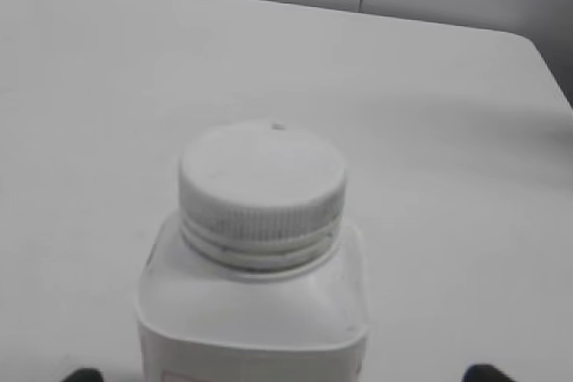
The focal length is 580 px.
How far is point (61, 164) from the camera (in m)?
0.350
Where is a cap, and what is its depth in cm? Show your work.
Position in the image: (261, 182)
Edges: (179, 195), (343, 195)
Apparent size = 343 - 179 = 164 px
Real size ~ 3.4 cm
Distance = focal length * real size / apparent size = 580 * 3.4 / 164 = 12.0 cm
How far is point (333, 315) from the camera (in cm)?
12.4
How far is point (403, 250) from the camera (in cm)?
30.9
